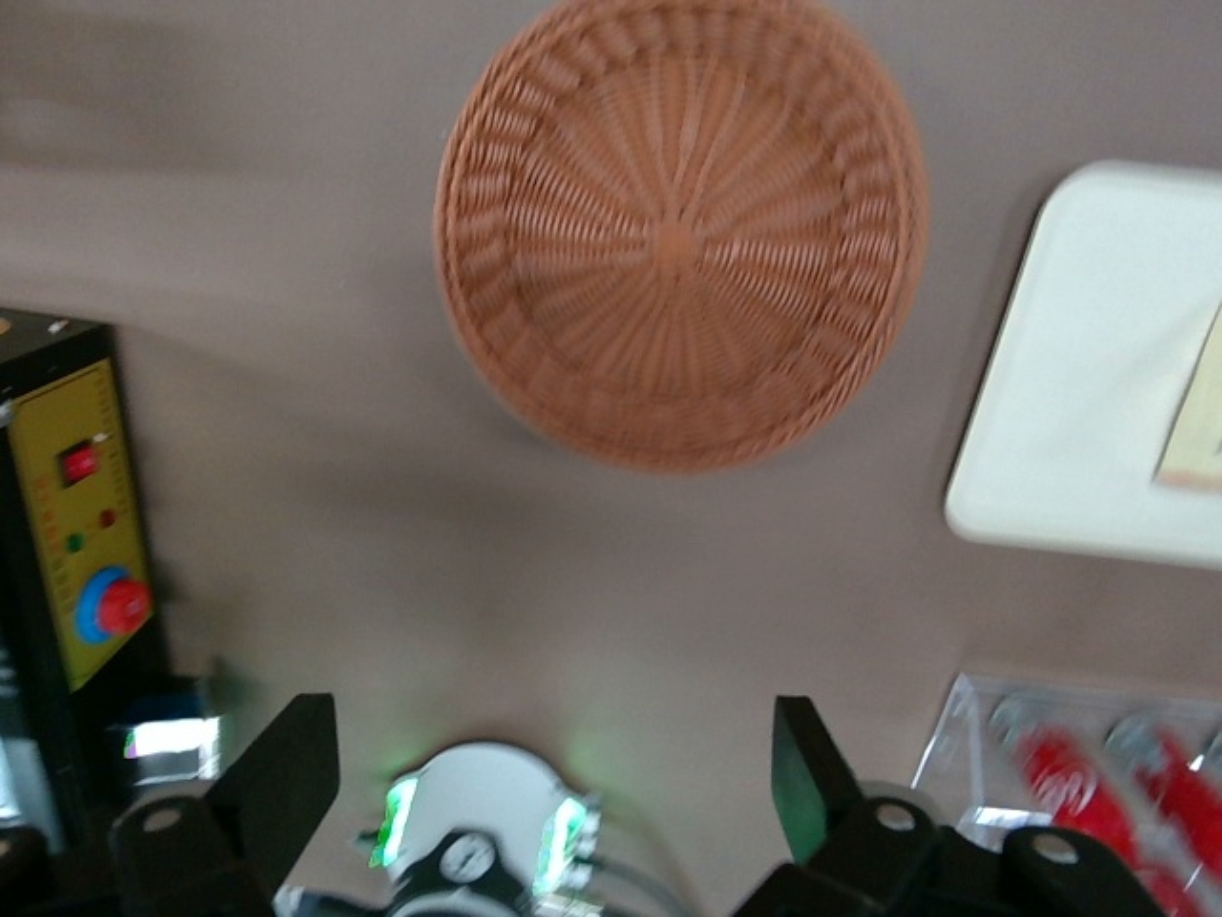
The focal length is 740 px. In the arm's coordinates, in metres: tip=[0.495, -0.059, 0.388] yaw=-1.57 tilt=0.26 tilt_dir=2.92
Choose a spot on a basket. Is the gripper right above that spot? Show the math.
Basket: at (678, 230)
Where the gripper would land: (625, 322)
Offset right in the picture ≈ 0.034 m
Offset up in the picture ≈ 0.061 m
Picture right, in the arm's axes = (cos(yaw), sin(yaw)) = (cos(-1.57), sin(-1.57)) = (0.001, -1.000)
Picture up, in the arm's axes = (-sin(yaw), cos(yaw)) = (1.000, 0.001)
Move = offset right × picture right + offset up × picture up = 0.034 × (0.001, -1.000) + 0.061 × (1.000, 0.001) = (0.061, -0.034) m
New position = tip + move = (0.495, -0.059) + (0.061, -0.034) = (0.556, -0.093) m
Distance to move = √(0.061² + (-0.034)²) = 0.070 m
Lined up (within 0.02 m)? 0.070 ≥ 0.02, so no
